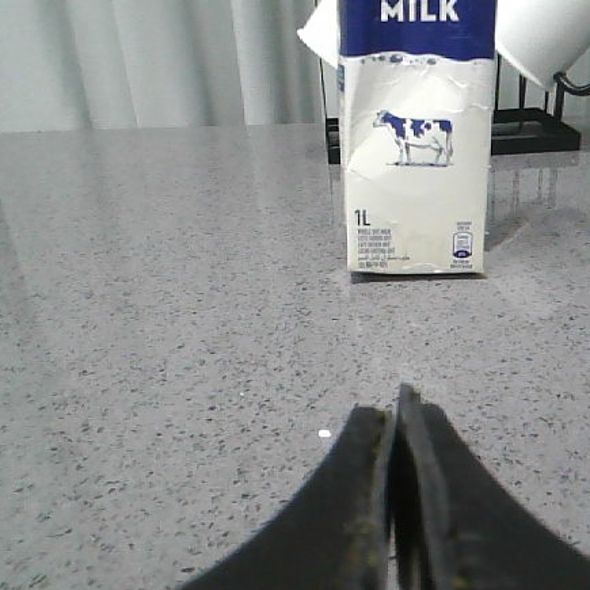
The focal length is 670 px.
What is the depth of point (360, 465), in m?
0.09
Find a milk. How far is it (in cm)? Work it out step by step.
Position in the image: (417, 57)
Endpoints: (342, 136), (490, 136)
Apparent size = 490 - 342 = 148 px
Real size: about 7.2 cm
Distance = focal length * real size / apparent size = 670 * 7.2 / 148 = 32.6 cm
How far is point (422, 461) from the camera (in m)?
0.09
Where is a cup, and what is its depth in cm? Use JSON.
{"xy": [541, 34], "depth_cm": 53.4}
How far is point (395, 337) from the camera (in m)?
0.31
